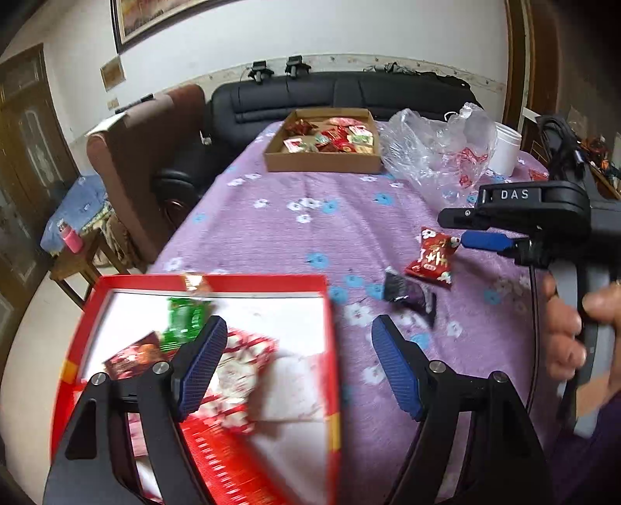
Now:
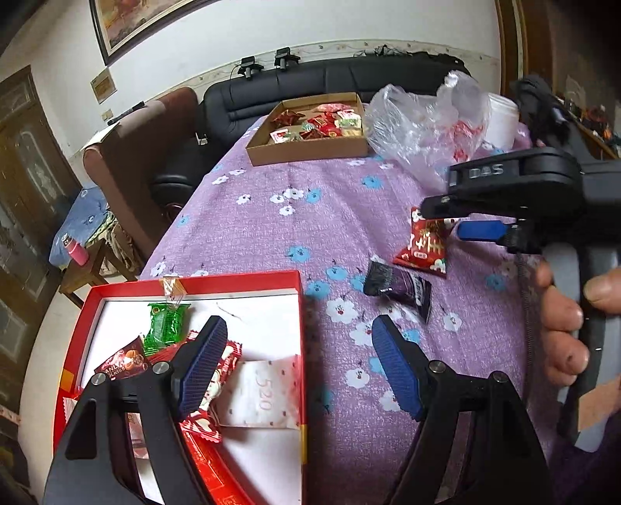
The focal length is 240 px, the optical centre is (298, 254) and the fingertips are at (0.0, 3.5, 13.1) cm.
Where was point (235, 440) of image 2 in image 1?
[265, 433]
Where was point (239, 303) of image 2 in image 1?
[262, 303]
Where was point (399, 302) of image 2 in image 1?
[411, 309]
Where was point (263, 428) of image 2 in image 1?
[293, 421]
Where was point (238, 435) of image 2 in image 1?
[268, 428]
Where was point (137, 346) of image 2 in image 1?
[153, 340]
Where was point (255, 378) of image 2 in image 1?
[285, 373]
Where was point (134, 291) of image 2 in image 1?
[148, 285]
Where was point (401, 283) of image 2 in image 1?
[413, 292]
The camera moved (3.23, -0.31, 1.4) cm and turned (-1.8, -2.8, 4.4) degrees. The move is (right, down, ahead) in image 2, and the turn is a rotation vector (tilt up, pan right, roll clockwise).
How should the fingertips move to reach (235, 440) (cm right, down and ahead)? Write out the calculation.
Same point in image 1: (265, 433)
Lens distortion: too large to triangulate
Depth ≈ 12.4 cm
Right of the camera ≈ -4.3 cm
Down from the camera ≈ 12.8 cm
From the fingertips = (right, down, depth) - fingertips = (-4.3, 12.8, 12.4) - (0.0, 3.5, 13.1) = (-4.3, 9.3, -0.7) cm
Is that point where the fingertips would close? no
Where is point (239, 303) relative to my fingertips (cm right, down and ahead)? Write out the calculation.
Same point in image 1: (262, 303)
Lens distortion: small
Corrected for the turn = (262, 303) rotated by (1.8, 2.8, -4.4) degrees = (278, 297)
Shift in x = 278 - 239 = 39 px
Pixels from centre = 278 - 298 = -20 px
Depth = (focal length * move right - pixels from centre * move ahead) / shift = (240 * 3.23 - (-20) * 1.4) / 39 = (775.2 - (-28)) / 39 = 803.2 / 39 = 20.6 cm
Right of the camera ≈ -5.3 cm
Down from the camera ≈ 4.3 cm
From the fingertips = (right, down, depth) - fingertips = (-5.3, 4.3, 20.6) - (0.0, 3.5, 13.1) = (-5.3, 0.8, 7.5) cm
Is that point where the fingertips would close? no
